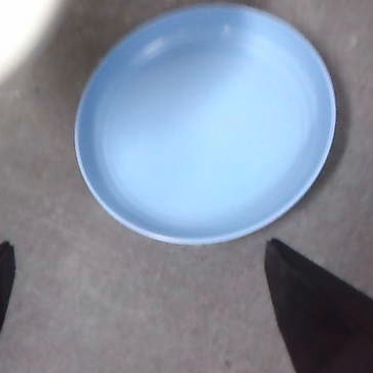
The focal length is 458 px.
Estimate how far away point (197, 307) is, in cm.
32.3
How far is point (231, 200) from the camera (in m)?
0.34
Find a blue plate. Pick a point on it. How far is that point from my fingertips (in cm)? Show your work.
Where the fingertips would meet: pixel (143, 255), depth ≈ 12.3 cm
Blue plate: pixel (205, 120), depth ≈ 37.4 cm
Ahead = object depth - fingertip depth = 37.4 - 12.3 = 25.1 cm
Right of the fingertips ≈ 5.3 cm
Down from the fingertips ≈ -5.0 cm
Total distance = √(ahead² + right² + down²) = √(25.1² + 5.3² + (-5.0)²) = 26.1 cm
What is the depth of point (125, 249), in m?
0.35
